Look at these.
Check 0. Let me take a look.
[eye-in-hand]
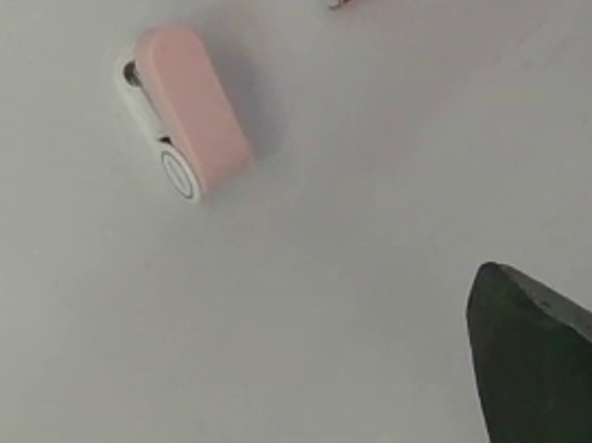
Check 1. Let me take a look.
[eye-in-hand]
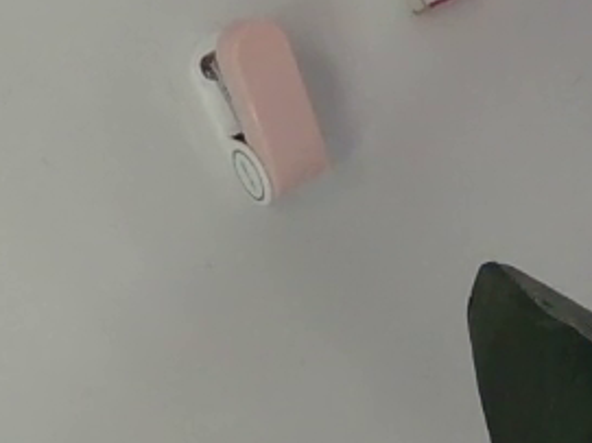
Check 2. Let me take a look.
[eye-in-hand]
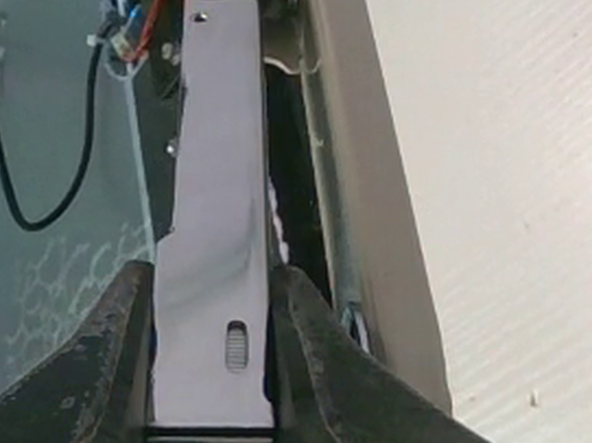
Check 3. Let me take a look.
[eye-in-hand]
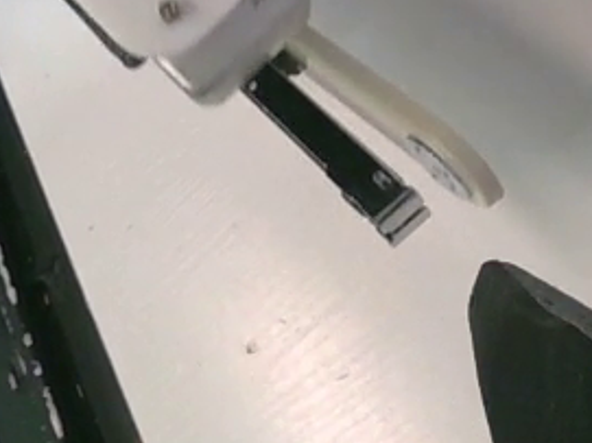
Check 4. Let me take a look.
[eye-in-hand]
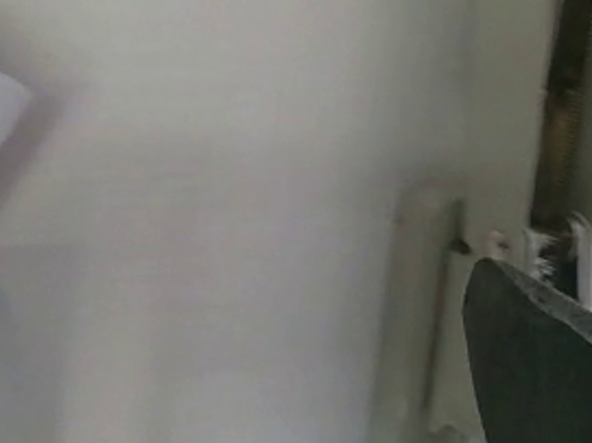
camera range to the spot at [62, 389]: 6.5 in.
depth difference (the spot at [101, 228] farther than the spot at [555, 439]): 1.8 in.
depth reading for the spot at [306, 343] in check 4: 7.7 in.
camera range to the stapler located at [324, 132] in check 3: 12.8 in.
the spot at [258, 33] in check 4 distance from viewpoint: 6.7 in.
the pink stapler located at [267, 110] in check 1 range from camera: 12.7 in.
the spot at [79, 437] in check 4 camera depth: 6.7 in.
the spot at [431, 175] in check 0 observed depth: 16.1 in.
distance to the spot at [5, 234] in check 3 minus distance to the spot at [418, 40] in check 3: 4.7 in.
